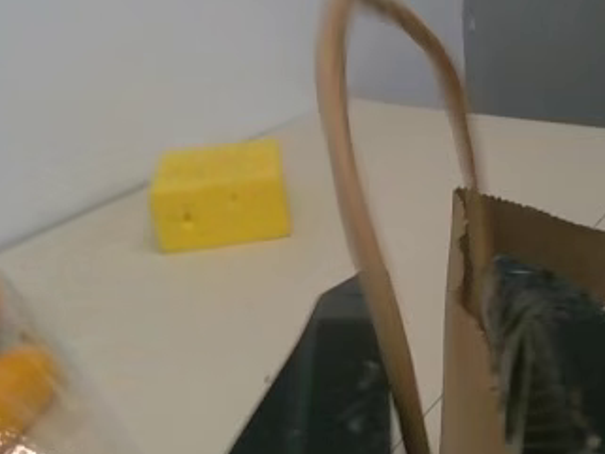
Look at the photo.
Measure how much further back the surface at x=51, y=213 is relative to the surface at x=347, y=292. 22.2 inches
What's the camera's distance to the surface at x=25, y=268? 22.6 inches
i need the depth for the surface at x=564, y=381 2.6 inches
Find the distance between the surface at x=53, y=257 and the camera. 23.0 inches
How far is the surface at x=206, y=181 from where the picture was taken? 21.3 inches
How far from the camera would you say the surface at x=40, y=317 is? 19.6 inches
